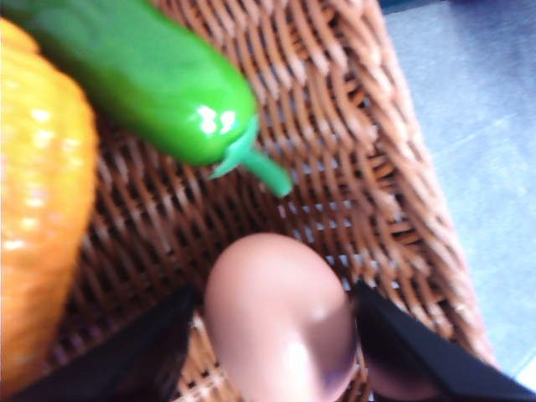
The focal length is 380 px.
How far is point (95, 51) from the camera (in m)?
0.089
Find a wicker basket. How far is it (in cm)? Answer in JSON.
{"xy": [353, 126], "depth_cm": 10.8}
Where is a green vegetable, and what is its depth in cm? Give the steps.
Location: (151, 75)
Opposite edges: (124, 127), (190, 31)
Apparent span = √((190 − 124)² + (127 − 31)²) = 116 px
Physical span ≈ 3.0 cm
Distance from the camera = focal length × physical span ÷ apparent span = 380 × 3.0 ÷ 116 = 9.8 cm
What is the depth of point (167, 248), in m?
0.129
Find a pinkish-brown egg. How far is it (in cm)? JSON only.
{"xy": [276, 323], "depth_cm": 9.7}
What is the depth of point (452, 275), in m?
0.112
